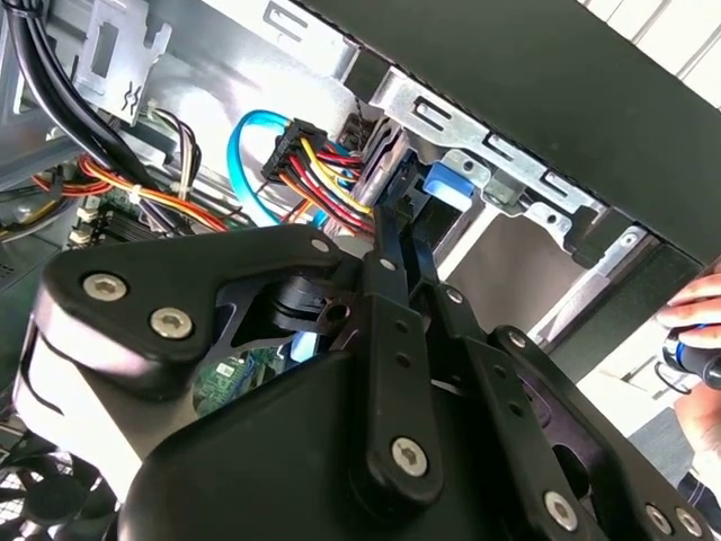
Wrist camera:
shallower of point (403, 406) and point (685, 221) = point (403, 406)
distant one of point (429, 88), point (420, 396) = point (429, 88)
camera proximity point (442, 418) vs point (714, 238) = point (442, 418)
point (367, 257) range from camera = 4.7 inches
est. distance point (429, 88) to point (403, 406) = 3.6 inches
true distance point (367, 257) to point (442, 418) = 1.9 inches
